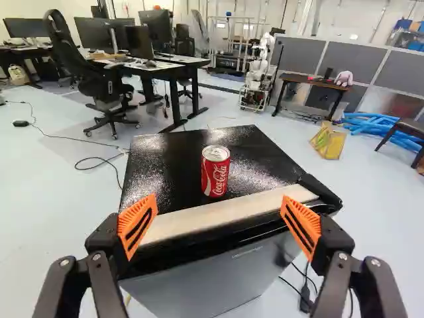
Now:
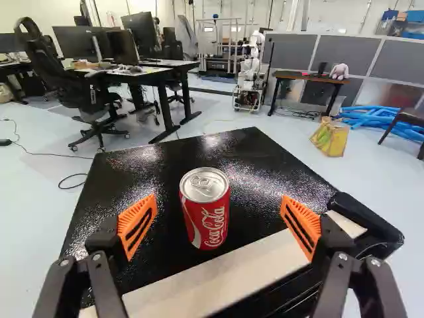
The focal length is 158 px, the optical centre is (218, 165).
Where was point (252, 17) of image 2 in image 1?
[265, 16]
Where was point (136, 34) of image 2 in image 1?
[151, 29]
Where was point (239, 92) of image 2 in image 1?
[246, 91]
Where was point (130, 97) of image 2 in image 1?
[141, 89]
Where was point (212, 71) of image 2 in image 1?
[221, 68]
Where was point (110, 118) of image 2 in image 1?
[122, 108]
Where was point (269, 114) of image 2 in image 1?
[273, 114]
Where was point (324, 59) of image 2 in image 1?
[331, 65]
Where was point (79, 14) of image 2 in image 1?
[96, 4]
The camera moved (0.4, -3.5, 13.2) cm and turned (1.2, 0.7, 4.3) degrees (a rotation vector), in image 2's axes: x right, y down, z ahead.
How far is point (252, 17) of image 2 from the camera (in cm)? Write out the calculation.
In image 1: (265, 16)
Lens distortion: small
Without the rotation = (265, 16) rotated by (-1.2, -0.7, -4.3) degrees = (251, 20)
Disparity in y = 20 - 17 = 3 px, too small to triangulate
Estimated depth ≈ 550.2 cm
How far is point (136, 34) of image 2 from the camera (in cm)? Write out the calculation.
In image 1: (151, 29)
Lens distortion: small
Without the rotation = (151, 29) rotated by (-1.2, -0.7, -4.3) degrees = (140, 39)
Disparity in y = 39 - 34 = 5 px, too small to triangulate
Estimated depth ≈ 183.0 cm
